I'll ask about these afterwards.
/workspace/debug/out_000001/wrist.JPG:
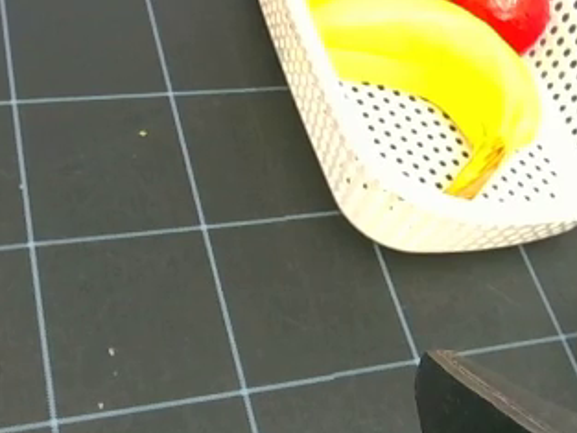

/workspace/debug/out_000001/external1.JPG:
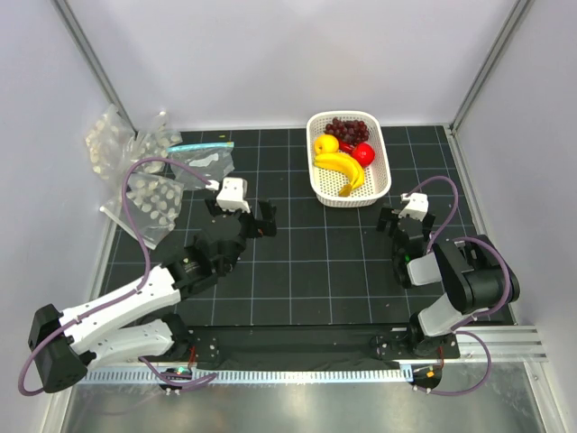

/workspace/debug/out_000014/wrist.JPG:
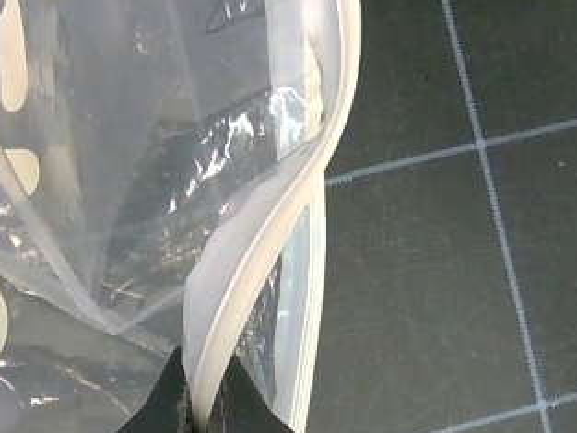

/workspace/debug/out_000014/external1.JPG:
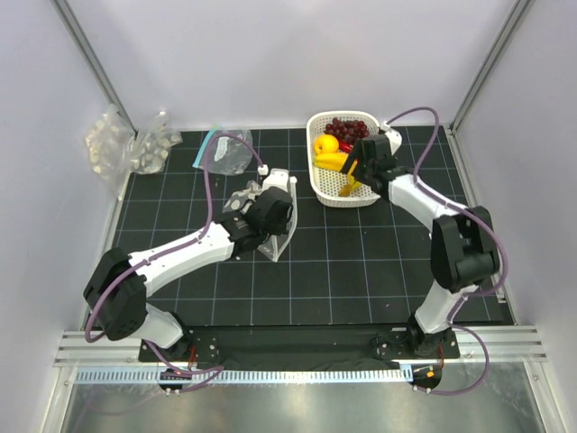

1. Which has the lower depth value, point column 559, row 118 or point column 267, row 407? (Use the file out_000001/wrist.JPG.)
Point column 267, row 407.
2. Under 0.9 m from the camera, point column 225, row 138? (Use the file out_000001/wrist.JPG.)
Yep.
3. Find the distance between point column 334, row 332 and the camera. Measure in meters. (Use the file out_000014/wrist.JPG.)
Roughly 0.283 m.
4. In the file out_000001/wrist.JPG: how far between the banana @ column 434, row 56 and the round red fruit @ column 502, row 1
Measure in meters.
Roughly 0.069 m.
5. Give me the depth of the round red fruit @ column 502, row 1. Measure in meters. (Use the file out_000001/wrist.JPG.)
Roughly 0.524 m.
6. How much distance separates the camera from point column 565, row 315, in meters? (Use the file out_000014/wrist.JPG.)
Roughly 0.300 m.
